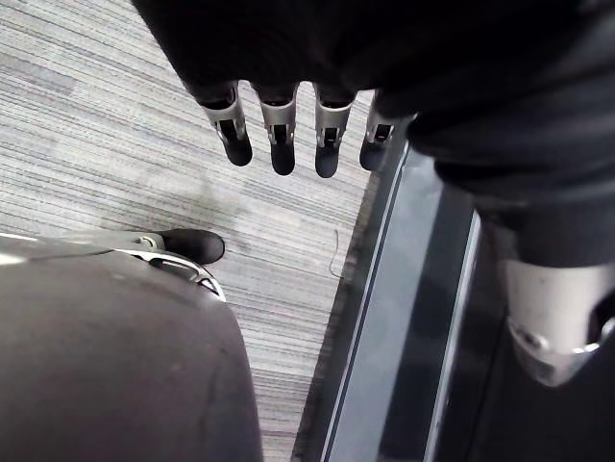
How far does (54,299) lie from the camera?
8.8 cm

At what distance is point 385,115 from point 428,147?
0.013 meters

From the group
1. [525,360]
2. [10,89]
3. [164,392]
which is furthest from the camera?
[10,89]

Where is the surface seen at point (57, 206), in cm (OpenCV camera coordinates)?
(-42.4, -5.4, 47.7)

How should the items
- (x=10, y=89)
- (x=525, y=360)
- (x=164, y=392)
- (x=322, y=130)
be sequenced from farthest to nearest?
(x=10, y=89)
(x=322, y=130)
(x=525, y=360)
(x=164, y=392)

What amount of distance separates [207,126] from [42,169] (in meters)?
0.267

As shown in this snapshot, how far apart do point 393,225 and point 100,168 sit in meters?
0.511

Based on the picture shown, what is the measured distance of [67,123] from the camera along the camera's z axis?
475 millimetres

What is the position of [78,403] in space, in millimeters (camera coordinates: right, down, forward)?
(-53, 37, 65)

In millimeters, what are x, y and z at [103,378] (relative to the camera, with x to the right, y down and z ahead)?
(-53, 35, 73)

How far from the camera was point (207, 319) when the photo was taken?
0.423 ft

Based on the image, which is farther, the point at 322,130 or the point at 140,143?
the point at 140,143

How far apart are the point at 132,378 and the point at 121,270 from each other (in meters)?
0.065

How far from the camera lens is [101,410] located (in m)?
0.067

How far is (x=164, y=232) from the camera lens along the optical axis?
51.1cm

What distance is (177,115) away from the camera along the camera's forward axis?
0.523 m

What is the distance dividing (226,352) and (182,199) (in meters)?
0.482

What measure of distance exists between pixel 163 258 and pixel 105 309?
103 millimetres

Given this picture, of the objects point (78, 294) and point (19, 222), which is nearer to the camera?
point (78, 294)

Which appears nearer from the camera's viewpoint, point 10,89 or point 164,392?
point 164,392

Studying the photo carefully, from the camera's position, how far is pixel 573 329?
0.085 m

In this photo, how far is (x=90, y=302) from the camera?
0.093 m

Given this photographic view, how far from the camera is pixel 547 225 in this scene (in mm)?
69
